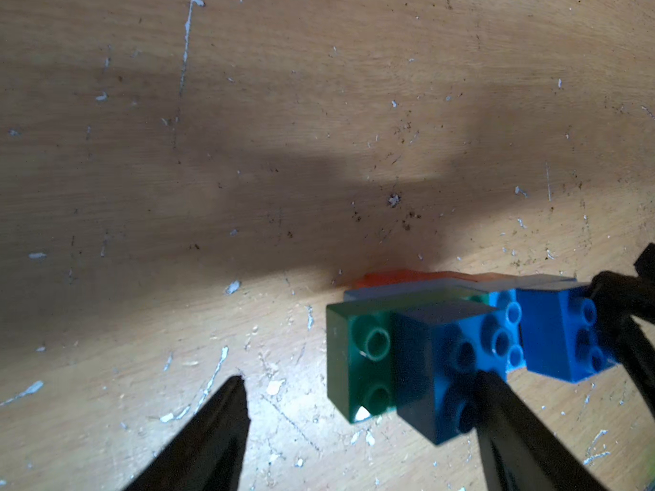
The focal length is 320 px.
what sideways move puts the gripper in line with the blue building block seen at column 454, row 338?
right 2.6 cm
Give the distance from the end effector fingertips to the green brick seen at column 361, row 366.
1.2 cm
